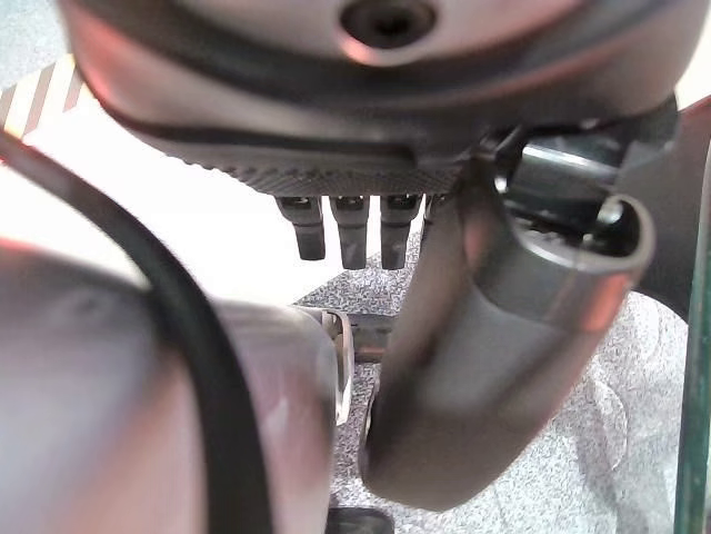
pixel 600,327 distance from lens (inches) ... 2.5
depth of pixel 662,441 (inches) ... 22.6
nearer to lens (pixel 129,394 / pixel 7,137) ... pixel 129,394
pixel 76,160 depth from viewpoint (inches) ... 19.8
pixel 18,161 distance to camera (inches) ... 3.6
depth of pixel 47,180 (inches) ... 3.6
